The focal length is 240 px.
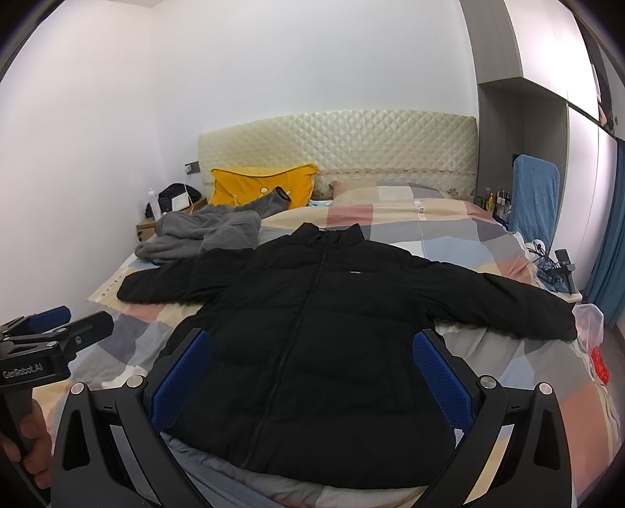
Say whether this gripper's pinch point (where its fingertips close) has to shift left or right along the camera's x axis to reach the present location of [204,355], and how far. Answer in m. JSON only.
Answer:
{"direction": "left", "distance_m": 0.051}

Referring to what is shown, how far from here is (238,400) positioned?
1.028 feet

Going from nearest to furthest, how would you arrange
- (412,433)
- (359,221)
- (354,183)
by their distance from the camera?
(412,433), (359,221), (354,183)

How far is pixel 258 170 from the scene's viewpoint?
4.237 ft

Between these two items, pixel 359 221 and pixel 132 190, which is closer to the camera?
pixel 359 221

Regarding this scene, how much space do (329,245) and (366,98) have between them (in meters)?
1.003

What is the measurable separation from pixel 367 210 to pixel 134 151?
5.438 ft

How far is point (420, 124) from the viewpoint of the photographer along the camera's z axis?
1057 millimetres

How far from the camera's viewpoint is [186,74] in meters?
1.156

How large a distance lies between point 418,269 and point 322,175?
0.909m

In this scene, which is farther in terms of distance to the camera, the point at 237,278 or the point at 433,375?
the point at 237,278

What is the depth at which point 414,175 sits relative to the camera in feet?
3.942

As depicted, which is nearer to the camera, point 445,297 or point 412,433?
point 412,433

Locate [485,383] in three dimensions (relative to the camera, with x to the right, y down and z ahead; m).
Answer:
(0.063, 0.044, 0.061)

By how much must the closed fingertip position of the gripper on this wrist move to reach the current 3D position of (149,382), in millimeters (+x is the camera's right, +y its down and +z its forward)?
(-61, 8, -64)

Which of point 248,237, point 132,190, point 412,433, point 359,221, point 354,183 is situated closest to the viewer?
point 412,433

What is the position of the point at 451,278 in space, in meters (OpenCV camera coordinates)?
(0.340, 0.043, 0.508)

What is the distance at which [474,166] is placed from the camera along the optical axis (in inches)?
42.92

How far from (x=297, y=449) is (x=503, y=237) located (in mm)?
950

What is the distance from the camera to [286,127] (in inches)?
48.10

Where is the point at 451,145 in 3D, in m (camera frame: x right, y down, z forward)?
(0.794, -0.648, 1.068)

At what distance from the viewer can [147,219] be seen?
145.1cm

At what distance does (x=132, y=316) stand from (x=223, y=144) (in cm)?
116.6

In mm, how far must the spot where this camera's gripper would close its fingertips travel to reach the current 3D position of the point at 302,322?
337

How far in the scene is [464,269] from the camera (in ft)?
1.745

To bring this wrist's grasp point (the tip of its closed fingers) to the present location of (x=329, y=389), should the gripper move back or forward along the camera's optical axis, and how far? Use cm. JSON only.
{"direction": "forward", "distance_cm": 19.8}

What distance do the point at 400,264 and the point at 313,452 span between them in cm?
50.1
